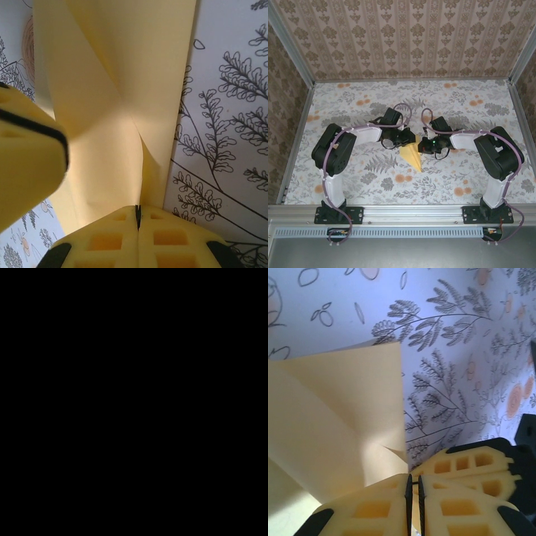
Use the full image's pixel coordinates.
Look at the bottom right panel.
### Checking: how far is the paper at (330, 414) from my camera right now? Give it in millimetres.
93 millimetres.

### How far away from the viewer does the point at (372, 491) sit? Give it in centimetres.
7.5 centimetres.

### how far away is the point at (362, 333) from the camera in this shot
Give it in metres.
0.094 metres.

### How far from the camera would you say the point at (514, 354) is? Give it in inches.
8.2 inches.

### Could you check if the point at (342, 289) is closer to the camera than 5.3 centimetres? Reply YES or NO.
NO.

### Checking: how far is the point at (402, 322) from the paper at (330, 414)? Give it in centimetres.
5.5 centimetres.

